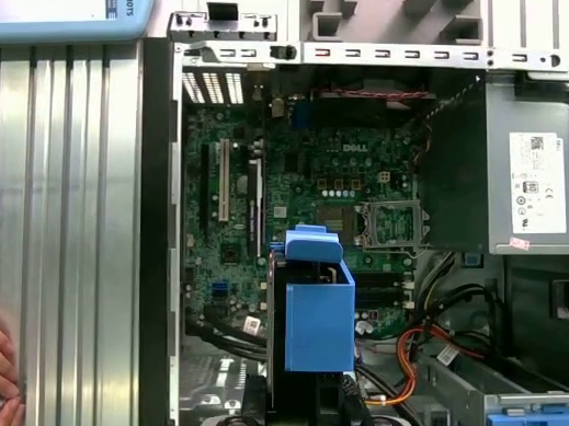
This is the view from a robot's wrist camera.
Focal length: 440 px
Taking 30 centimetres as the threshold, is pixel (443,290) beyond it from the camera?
Yep.
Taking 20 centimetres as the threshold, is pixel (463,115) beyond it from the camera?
Yep.
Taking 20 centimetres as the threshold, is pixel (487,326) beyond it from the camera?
Yep.
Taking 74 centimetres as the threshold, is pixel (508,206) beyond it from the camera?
Nope.
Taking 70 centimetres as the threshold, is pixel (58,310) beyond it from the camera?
Nope.
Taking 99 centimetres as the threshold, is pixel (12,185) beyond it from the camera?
Nope.
